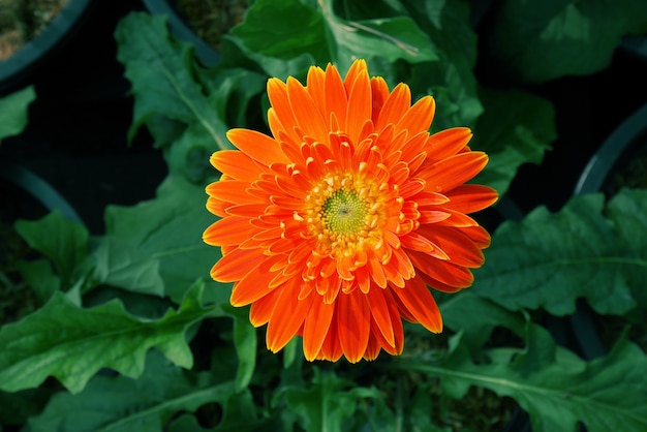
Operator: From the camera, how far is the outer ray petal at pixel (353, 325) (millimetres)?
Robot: 380 mm.
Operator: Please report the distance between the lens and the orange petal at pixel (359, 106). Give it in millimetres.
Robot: 369 mm.
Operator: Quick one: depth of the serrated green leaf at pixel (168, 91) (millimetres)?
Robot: 528 mm.
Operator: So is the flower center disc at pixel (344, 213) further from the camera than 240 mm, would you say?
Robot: Yep.
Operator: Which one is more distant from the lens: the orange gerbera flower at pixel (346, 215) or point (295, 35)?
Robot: Point (295, 35).
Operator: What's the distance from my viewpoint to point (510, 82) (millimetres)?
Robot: 576 mm.
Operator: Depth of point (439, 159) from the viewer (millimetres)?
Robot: 372 mm.
